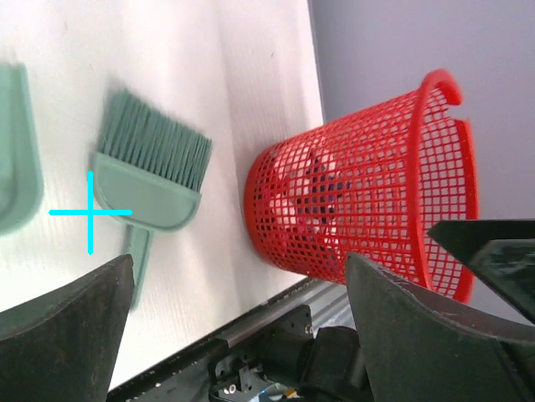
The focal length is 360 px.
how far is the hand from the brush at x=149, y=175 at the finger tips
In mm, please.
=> 221 mm.
